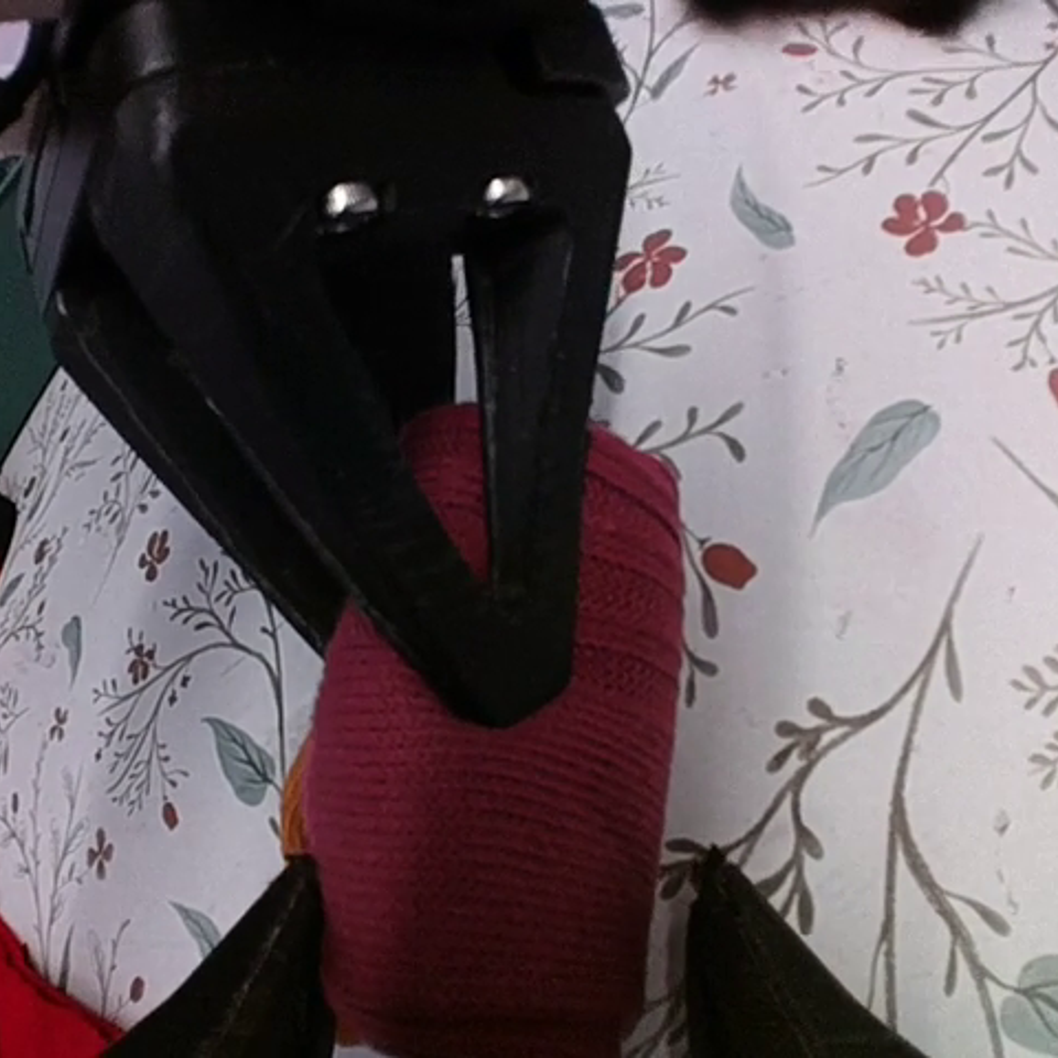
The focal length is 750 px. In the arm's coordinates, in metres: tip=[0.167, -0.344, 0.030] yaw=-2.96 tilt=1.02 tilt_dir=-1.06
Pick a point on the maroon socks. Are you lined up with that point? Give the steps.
Maroon socks: at (486, 838)
Spot straight below the gripper: (513, 897)
Offset right in the picture ≈ 0.005 m, after correcting for the viewing angle (in raw pixels, the point is left of the landing spot)
Offset up in the picture ≈ 0.007 m
Picture right, in the arm's axes = (cos(yaw), sin(yaw)) = (cos(-2.96), sin(-2.96)) = (-0.984, -0.181)
Picture up, in the arm's axes = (-sin(yaw), cos(yaw)) = (0.181, -0.984)
Move = offset right * picture right + offset up * picture up = 0.005 * (-0.984, -0.181) + 0.007 * (0.181, -0.984) = (-0.004, -0.008) m
Goal = tip + move = (0.167, -0.344) + (-0.004, -0.008) = (0.163, -0.352) m
Distance to move = sqrt((-0.004)^2 + (-0.008)^2) = 0.009 m
Lined up (within 0.02 m)? 0.009 < 0.02, so yes
